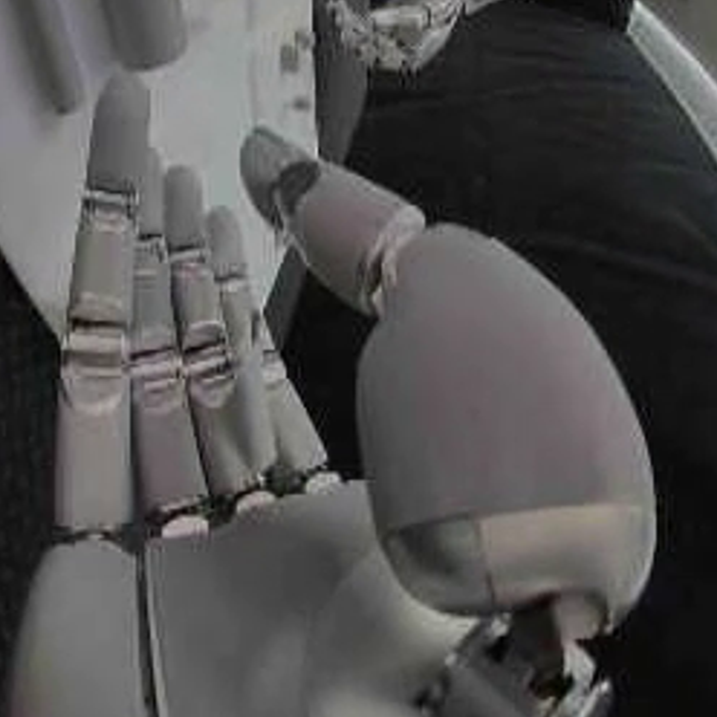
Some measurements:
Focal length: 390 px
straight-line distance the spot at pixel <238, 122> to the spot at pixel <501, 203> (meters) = 1.041
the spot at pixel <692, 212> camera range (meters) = 1.116
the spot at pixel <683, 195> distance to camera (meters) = 1.168
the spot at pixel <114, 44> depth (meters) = 0.127
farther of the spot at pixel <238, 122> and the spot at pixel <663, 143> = spot at pixel <663, 143>
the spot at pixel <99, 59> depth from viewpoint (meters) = 0.122
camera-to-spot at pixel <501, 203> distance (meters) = 1.122
